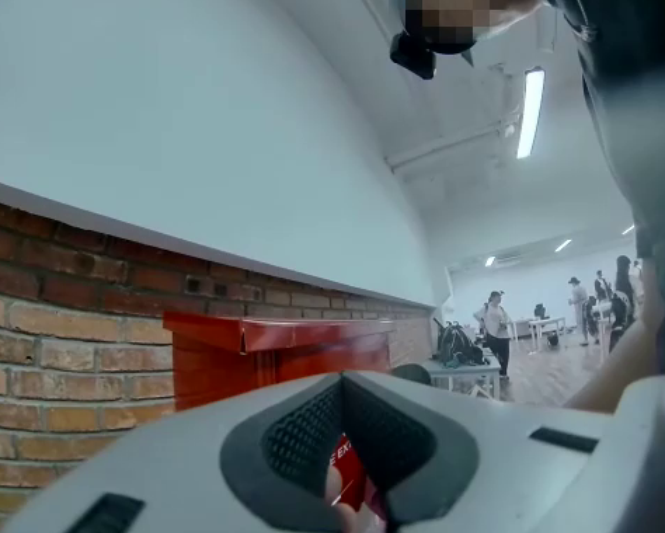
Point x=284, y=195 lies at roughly 0.607 metres from the camera.
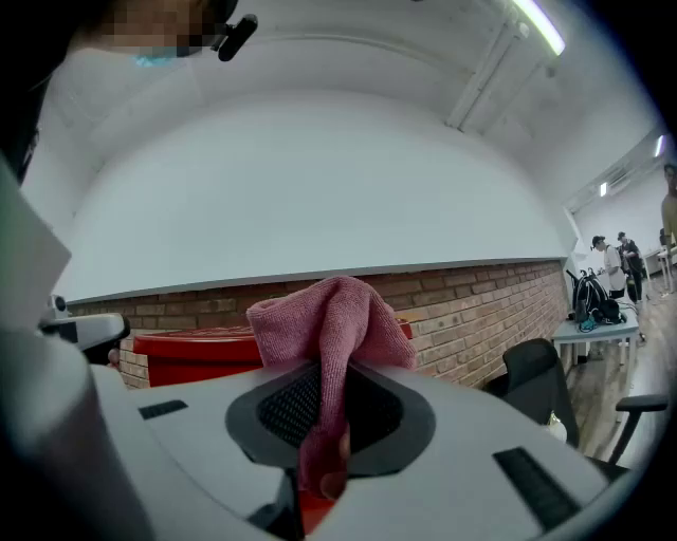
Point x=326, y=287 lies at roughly 0.101 metres from the camera.
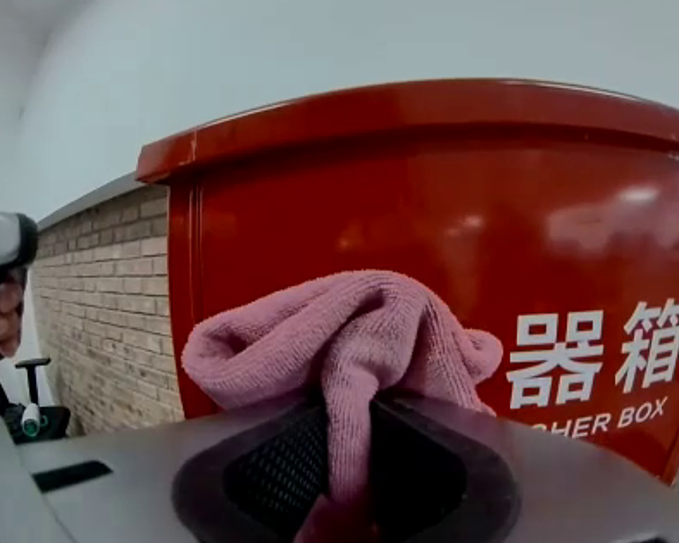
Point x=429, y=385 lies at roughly 0.090 metres from the camera.
